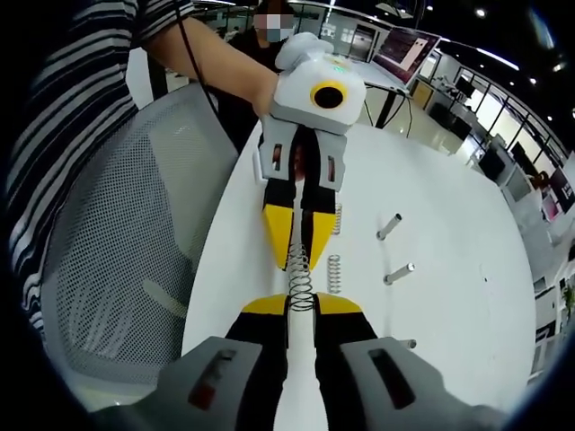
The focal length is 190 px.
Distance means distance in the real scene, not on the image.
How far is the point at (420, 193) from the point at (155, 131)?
51.2 cm
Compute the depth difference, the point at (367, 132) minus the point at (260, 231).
22.8 cm
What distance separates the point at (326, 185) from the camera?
15.9 cm
